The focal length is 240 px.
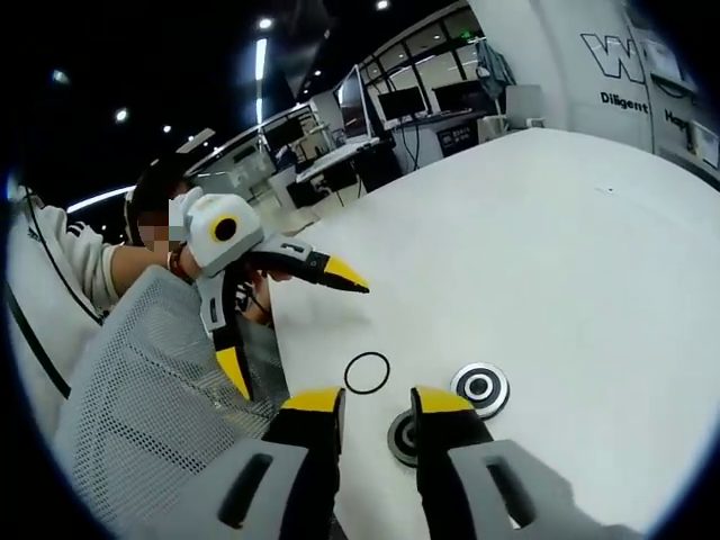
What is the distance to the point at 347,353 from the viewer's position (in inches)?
9.00

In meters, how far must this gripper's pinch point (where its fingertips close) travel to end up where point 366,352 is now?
0.10

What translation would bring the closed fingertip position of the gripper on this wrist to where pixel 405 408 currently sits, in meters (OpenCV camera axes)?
(0.024, 0.041, 0.038)

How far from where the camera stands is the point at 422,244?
32.5 centimetres

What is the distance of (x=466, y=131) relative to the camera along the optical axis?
1.77 meters

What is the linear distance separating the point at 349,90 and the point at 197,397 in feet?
2.83

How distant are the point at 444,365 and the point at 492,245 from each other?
168 millimetres

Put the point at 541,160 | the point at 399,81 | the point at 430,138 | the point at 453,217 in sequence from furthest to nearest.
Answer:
the point at 399,81, the point at 430,138, the point at 541,160, the point at 453,217

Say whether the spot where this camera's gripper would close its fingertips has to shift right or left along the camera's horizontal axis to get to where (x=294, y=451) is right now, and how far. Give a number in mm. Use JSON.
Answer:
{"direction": "left", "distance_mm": 28}

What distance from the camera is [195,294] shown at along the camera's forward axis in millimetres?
235

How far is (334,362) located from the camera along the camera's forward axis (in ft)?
0.74

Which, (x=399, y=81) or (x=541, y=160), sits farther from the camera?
(x=399, y=81)

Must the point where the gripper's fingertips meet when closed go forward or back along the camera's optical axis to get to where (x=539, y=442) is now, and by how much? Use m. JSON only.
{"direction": "back", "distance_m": 0.027}

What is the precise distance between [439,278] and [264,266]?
19.5 cm

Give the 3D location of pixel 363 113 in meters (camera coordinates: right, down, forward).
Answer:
(-0.018, -0.474, 0.576)

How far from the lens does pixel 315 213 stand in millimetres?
3031

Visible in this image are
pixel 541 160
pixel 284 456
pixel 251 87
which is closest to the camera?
pixel 284 456

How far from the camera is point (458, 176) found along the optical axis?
0.48m

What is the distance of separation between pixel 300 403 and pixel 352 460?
0.330 ft

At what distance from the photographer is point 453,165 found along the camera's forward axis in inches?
21.82

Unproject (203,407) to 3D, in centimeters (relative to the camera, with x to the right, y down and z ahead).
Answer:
(-14.4, 11.3, 14.4)

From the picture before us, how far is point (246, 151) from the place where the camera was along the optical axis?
412.2 centimetres

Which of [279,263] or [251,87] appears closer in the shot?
[279,263]

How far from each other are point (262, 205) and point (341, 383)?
5.04 metres

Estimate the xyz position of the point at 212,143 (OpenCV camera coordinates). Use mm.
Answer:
(-3372, -2838, 3675)

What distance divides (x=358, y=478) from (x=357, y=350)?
12.5 centimetres
